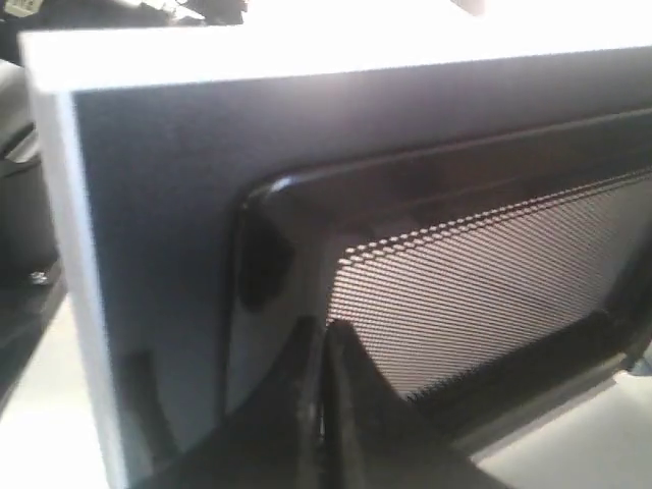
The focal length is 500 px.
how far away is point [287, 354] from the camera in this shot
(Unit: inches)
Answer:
3.8 inches
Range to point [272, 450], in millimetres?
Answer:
66 millimetres
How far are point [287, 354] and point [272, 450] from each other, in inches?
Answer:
1.2 inches
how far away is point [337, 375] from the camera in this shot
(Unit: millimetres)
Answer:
90 millimetres
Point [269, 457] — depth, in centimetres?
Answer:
6.4 centimetres
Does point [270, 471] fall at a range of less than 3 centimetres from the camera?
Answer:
nope
